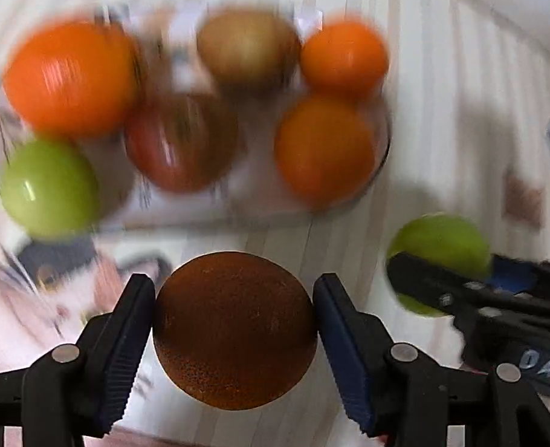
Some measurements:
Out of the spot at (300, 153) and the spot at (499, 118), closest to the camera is the spot at (300, 153).
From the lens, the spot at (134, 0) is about 24.0 cm away.
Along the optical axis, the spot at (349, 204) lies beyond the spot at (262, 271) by 16.1 cm.
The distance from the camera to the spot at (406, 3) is 31.2 cm.
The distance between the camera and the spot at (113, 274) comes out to 22.0 cm.
